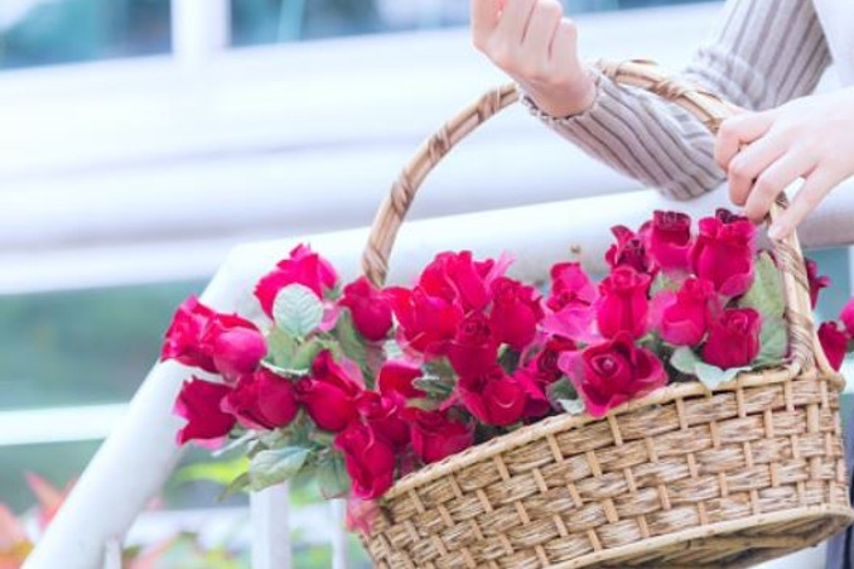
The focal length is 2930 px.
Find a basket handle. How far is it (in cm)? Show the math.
Location: (633, 78)
Edge pixels: (418, 150), (796, 237)
Apparent size = √((796 - 418)² + (237 - 150)²) = 388 px
True size ≈ 28.9 cm
Distance = focal length · true size / apparent size = 2930 · 28.9 / 388 = 218.2 cm
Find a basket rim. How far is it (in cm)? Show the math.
Location: (583, 420)
Edge pixels: (379, 500), (840, 375)
Apparent size = √((840 - 379)² + (500 - 375)²) = 478 px
True size ≈ 32.2 cm
Distance = focal length · true size / apparent size = 2930 · 32.2 / 478 = 197.4 cm
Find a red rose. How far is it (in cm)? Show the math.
Location: (613, 372)
Edge pixels: (568, 376), (664, 367)
Apparent size = √((664 - 568)² + (376 - 367)²) = 96 px
True size ≈ 6.4 cm
Distance = focal length · true size / apparent size = 2930 · 6.4 / 96 = 195.3 cm
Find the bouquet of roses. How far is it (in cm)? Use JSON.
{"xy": [481, 351], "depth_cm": 197.7}
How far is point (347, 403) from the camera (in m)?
2.026
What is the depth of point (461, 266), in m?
2.015
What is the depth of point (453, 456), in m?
1.996
